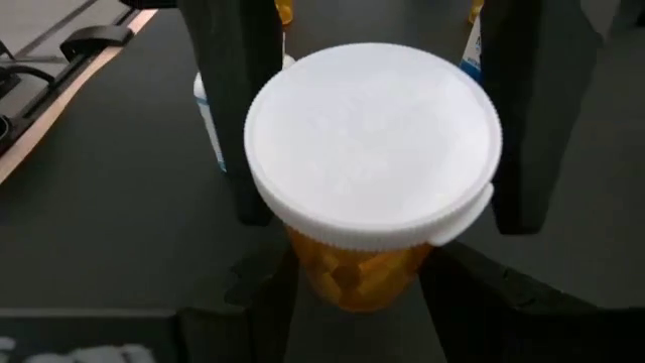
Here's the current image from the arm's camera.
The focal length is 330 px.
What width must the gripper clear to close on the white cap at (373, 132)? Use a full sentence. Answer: The width across the white cap at (373, 132) works out to 1.9 in.
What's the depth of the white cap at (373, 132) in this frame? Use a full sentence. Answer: Relative to the camera, the white cap at (373, 132) sits at a depth of 2.4 in.
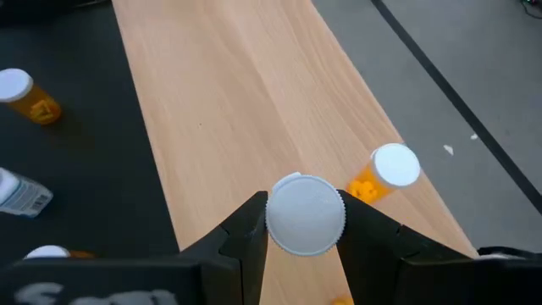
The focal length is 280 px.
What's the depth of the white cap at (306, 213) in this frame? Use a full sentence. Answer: Relative to the camera, the white cap at (306, 213) sits at a depth of 3.4 in.
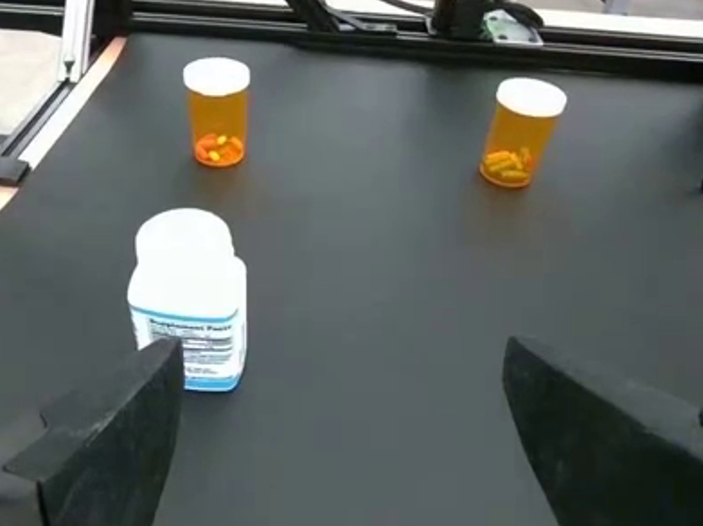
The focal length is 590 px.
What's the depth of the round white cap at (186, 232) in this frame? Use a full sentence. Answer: Relative to the camera, the round white cap at (186, 232) sits at a depth of 9.7 in.
